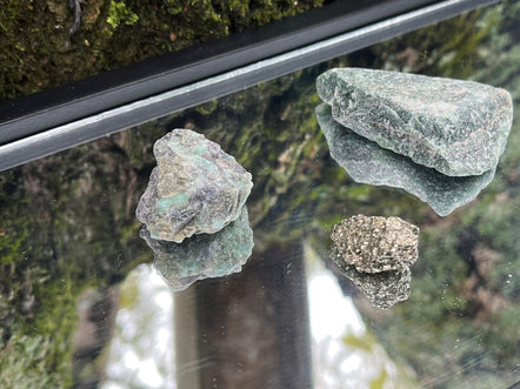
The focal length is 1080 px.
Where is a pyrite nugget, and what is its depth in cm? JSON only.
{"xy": [374, 243], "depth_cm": 31.7}
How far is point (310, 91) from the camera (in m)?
0.39
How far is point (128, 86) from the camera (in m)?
0.39
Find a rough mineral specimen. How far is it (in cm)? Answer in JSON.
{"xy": [422, 115], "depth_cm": 34.4}
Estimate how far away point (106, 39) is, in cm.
41.2
